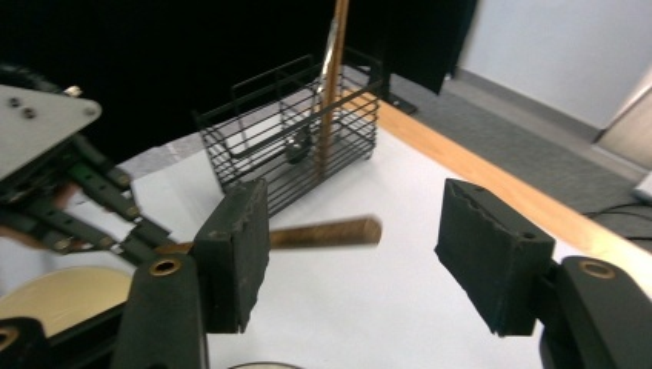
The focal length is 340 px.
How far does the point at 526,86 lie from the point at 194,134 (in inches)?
63.73

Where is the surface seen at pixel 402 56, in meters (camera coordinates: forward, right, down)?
(1.467, 0.339, -0.561)

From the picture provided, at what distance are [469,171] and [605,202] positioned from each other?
1.159 meters

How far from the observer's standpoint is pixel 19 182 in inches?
6.92

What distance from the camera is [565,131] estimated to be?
1561 millimetres

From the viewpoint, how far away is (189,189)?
44.6 cm

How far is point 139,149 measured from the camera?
114.8cm

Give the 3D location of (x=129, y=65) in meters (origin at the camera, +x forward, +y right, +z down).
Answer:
(0.971, -0.571, -0.346)

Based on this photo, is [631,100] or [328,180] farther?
[631,100]

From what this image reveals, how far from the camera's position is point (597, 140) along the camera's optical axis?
1486 millimetres

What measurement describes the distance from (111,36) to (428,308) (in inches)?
40.50

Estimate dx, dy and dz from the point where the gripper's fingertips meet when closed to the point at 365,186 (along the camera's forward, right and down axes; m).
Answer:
(0.335, 0.045, -0.002)

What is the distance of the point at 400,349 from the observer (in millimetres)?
304

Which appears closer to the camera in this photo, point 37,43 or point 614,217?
point 37,43

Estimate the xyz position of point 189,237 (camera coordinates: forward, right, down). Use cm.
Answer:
(39.2, -15.9, 6.4)

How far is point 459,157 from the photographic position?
51.5 centimetres

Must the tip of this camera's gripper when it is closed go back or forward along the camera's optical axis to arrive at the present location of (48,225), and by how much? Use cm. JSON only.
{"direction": "forward", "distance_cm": 8.0}

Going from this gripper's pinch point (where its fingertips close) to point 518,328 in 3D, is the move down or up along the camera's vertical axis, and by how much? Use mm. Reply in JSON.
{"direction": "down", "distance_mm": 26}

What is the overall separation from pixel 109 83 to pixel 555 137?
178.7 centimetres

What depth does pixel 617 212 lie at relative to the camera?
1.238 metres

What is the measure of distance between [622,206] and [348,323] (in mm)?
1443

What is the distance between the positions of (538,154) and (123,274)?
1642 mm

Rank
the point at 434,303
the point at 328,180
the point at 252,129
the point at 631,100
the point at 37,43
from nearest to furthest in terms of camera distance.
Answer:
1. the point at 434,303
2. the point at 328,180
3. the point at 252,129
4. the point at 37,43
5. the point at 631,100

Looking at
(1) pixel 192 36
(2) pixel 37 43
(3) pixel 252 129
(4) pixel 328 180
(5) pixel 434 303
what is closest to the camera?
(5) pixel 434 303

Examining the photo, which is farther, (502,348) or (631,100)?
(631,100)

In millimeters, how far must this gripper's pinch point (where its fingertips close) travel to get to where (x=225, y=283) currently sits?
54

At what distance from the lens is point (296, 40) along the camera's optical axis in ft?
4.319
